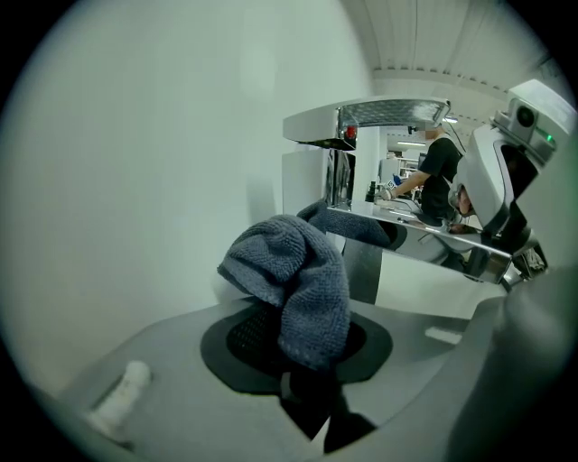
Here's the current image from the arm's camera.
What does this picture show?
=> A fisheye view of a crumpled blue-grey cloth held by a dark gripper above a grey surface, with a shiny chrome fixture, a white robot arm and a person in a dark shirt behind it.
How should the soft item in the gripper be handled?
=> Keep a firm hold on a fold of it so it doesn't slip out, since it is soft and won't break.
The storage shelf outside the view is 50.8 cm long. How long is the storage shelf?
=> The storage shelf is 50.8 cm long.
Which is the closer of the two, the point at (175,281) or the point at (263,136)?
=> Looks like the point at (175,281).
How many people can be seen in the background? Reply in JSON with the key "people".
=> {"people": 1}
What depth would a depth sensor at the camera report for the cloth at (293,280)?
=> About 8.0 cm from the camera.
